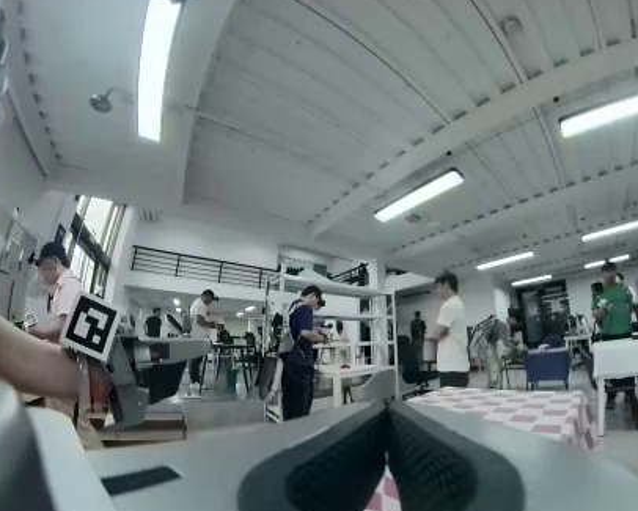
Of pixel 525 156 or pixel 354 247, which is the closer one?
pixel 525 156

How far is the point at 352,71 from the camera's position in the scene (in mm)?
1630

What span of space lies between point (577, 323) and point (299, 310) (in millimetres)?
5432

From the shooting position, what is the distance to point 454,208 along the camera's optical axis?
320.2 cm

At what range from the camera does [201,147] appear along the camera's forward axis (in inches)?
98.75

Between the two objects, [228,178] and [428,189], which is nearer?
[428,189]

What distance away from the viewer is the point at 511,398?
633 mm

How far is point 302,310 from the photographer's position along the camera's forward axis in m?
2.402

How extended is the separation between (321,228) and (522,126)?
296.5 cm

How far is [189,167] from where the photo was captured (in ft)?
9.256

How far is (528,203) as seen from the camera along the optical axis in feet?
8.513

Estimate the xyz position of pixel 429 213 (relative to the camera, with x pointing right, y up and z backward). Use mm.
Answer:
(1697, 712, -3425)

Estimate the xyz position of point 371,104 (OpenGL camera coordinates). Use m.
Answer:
(0.382, 1.324, -1.887)

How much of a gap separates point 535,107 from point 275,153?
2.610 meters

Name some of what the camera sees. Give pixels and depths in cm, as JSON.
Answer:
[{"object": "tablecloth", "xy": [524, 414], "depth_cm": 46.8}]

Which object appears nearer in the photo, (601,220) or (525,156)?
(525,156)

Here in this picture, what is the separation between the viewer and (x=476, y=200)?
2921 millimetres

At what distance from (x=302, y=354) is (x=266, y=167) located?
2.104 meters
